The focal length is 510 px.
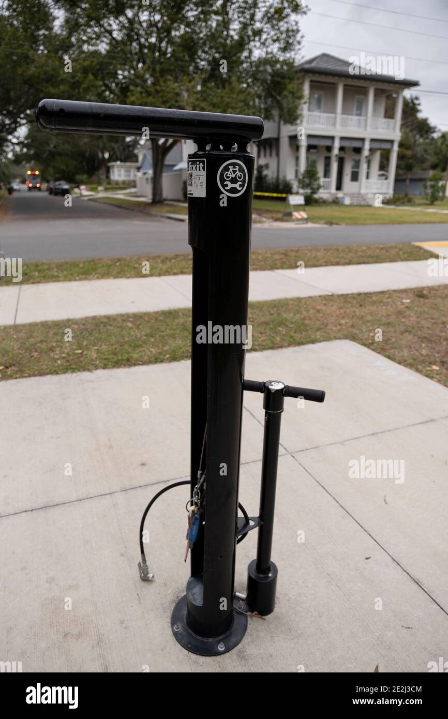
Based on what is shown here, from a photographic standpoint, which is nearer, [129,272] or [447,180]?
[129,272]

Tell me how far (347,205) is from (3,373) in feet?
96.8

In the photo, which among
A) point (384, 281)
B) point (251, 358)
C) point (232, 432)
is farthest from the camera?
point (384, 281)

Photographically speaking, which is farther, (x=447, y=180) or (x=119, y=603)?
(x=447, y=180)

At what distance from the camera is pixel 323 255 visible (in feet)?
35.0

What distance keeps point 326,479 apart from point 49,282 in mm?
6309

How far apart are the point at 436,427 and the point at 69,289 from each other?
5.70m

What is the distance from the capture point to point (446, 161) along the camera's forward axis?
5731cm

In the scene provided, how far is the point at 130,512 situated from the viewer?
2.79 meters

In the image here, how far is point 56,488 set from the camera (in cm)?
298

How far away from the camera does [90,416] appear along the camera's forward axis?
382 cm

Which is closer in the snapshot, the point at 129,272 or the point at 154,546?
the point at 154,546

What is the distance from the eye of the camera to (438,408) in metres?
4.07

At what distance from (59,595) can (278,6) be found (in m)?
26.5

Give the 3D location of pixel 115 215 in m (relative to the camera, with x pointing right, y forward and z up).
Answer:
(-5.18, 24.08, 6.85)

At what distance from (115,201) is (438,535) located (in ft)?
122

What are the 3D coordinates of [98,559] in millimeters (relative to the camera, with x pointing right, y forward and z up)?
(-609, 2459, -970)

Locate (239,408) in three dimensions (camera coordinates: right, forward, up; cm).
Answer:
(6, 178, -17)

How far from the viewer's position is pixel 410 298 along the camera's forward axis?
24.8ft

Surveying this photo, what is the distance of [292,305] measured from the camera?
22.5 ft

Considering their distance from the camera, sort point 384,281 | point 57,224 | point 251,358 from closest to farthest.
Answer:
point 251,358
point 384,281
point 57,224

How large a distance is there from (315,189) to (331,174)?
4.05m

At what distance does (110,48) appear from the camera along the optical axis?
21.5 meters
